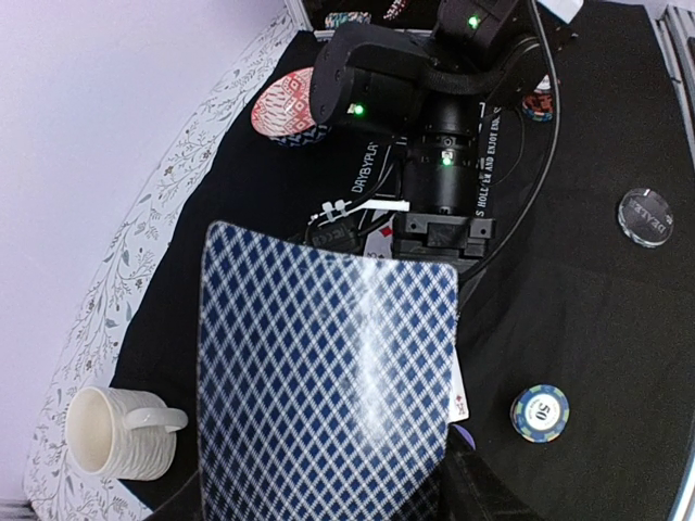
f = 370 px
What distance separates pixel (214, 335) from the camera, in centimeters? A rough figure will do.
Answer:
around 7 centimeters
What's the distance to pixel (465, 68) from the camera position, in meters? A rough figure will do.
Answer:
around 0.21 meters
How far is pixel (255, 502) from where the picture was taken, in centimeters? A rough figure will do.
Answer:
around 6 centimeters
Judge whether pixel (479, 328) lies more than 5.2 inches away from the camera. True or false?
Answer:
true
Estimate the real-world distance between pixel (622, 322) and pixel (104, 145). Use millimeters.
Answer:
around 652 millimeters
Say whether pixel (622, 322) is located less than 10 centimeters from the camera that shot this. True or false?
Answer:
false
